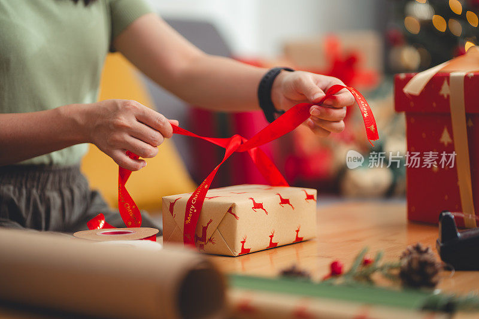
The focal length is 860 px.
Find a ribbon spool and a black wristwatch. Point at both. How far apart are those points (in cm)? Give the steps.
Ribbon spool: pixel (119, 234), depth ≈ 101.7 cm
Black wristwatch: pixel (267, 93), depth ≈ 126.7 cm
Offset in the image plane ≈ 26.2 cm
Depth offset = 126.7 − 101.7 = 25.0 cm
Straight-line distance = √(offset in the image plane² + depth offset²) = √(26.2² + 25.0²) = 36.2 cm
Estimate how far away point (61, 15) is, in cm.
128.0
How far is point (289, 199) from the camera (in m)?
1.085
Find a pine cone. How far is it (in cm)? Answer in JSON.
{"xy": [419, 267], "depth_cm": 87.0}
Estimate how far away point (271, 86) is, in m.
1.264
